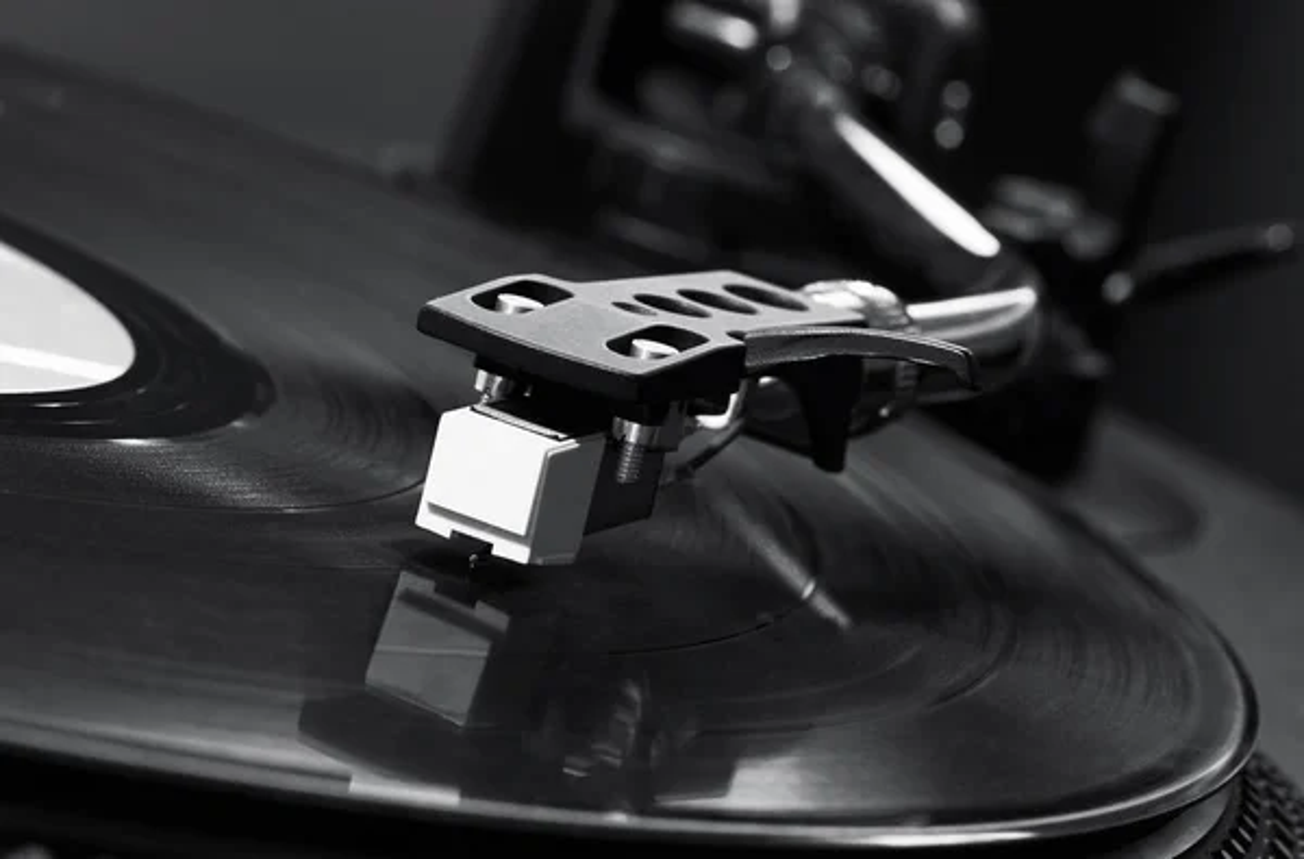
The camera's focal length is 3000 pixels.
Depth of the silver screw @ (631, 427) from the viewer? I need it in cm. 23.5 cm
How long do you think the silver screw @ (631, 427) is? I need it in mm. 12 mm
